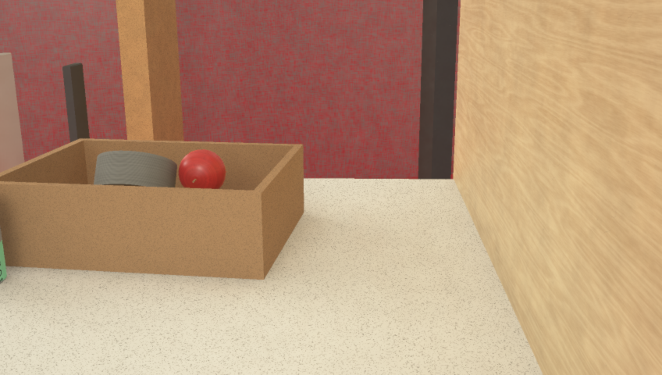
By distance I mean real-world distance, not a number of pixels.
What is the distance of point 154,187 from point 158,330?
0.21 metres

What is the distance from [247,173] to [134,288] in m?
0.35

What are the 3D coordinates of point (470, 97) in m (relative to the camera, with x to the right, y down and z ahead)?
(0.241, -0.156, 1.240)

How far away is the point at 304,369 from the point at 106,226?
38.6 centimetres

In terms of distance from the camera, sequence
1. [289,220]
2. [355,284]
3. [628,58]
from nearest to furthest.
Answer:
[628,58] < [355,284] < [289,220]

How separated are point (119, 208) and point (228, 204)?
0.498 ft

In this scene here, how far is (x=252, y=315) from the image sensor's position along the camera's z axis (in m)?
0.86

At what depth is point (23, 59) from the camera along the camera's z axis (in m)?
3.62

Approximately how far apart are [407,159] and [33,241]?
11.440 feet

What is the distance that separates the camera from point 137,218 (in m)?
0.96

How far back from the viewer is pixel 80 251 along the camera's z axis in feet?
3.24

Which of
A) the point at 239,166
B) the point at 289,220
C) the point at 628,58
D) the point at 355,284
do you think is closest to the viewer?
the point at 628,58

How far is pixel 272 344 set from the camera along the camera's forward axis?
791 mm

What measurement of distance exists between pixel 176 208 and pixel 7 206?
0.24 meters

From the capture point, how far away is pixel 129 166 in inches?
39.16

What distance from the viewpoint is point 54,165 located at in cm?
115.9

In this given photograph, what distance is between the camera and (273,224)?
1.01m

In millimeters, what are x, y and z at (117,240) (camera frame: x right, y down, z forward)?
(-290, 72, 974)

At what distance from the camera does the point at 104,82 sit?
12.340 feet

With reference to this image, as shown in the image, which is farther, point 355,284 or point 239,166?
point 239,166

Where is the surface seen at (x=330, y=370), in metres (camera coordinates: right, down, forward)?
(0.000, 0.188, 0.736)

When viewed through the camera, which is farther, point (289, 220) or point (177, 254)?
point (289, 220)
